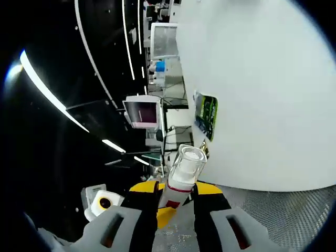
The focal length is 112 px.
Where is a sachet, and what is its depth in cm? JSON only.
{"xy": [206, 114], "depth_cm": 29.8}
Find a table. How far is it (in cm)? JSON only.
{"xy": [268, 100], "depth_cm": 9.7}
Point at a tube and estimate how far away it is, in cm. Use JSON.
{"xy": [182, 176], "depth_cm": 9.4}
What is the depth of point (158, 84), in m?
3.288
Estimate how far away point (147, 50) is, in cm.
483.3
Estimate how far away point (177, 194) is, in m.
0.096
